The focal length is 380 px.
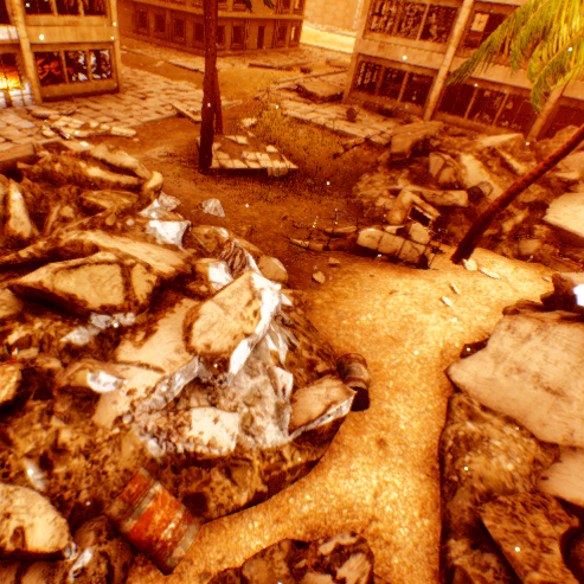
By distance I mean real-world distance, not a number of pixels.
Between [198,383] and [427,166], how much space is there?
13707mm

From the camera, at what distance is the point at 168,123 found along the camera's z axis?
1802 centimetres

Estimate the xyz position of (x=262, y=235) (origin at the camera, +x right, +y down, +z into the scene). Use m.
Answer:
(-0.90, -1.71, 11.03)

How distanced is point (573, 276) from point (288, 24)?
41811 mm

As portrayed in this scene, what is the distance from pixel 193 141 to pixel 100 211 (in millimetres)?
9624

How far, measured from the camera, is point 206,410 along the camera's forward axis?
16.8 feet

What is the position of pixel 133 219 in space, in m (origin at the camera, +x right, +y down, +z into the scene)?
(-3.67, -1.68, 8.33)

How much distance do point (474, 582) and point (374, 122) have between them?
778 inches

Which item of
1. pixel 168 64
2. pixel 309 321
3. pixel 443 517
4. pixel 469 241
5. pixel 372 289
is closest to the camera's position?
pixel 443 517

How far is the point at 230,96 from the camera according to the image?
23.3m

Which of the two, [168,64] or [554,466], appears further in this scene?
[168,64]

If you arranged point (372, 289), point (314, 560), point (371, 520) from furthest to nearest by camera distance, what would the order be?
point (372, 289), point (371, 520), point (314, 560)

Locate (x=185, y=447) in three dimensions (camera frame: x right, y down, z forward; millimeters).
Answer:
(-1311, 1864, 4663)

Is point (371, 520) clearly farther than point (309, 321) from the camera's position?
No

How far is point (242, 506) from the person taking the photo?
15.7 feet

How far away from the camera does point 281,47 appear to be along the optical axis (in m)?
39.7

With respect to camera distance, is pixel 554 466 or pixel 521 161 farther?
pixel 521 161

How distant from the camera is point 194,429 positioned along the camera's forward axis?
4846mm

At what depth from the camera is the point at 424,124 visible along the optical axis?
56.4 feet

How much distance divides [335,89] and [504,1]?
939 cm

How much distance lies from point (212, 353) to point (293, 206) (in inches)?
338

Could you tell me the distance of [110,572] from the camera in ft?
12.7

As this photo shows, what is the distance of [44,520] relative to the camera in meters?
3.65
